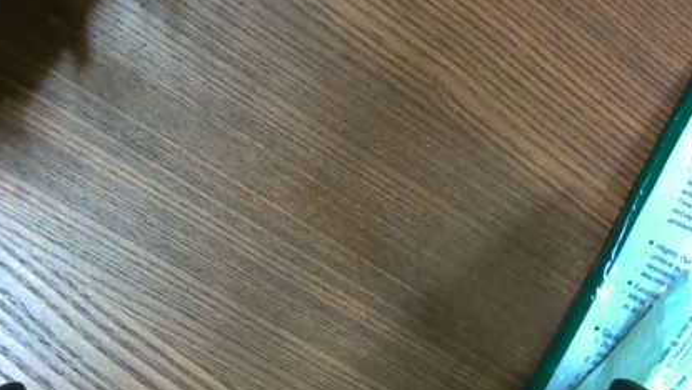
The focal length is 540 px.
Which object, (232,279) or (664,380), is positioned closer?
(664,380)

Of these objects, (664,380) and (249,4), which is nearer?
(664,380)

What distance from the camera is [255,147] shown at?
0.181 m

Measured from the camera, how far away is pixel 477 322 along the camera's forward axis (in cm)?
18.9

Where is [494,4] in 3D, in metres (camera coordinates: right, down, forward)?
(0.049, -0.063, 0.184)

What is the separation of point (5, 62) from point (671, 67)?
0.729 feet

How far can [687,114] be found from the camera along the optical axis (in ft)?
0.609

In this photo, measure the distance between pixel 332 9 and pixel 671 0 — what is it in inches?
4.48

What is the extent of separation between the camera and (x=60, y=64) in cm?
17.5

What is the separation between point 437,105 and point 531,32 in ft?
0.129

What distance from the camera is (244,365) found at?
184mm

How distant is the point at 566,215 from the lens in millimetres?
189

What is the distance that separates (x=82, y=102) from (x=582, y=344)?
0.186 meters

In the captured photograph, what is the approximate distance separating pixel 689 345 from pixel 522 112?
8.6 centimetres

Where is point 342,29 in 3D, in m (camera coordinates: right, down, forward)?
(-0.001, -0.054, 0.181)

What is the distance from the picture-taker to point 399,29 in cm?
18.2

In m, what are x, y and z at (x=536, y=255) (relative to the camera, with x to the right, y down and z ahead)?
(0.066, 0.021, 0.189)

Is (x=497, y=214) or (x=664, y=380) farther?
(x=497, y=214)

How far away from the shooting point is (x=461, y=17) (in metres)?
0.184

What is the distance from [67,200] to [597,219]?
18.1 cm

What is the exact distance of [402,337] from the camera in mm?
187
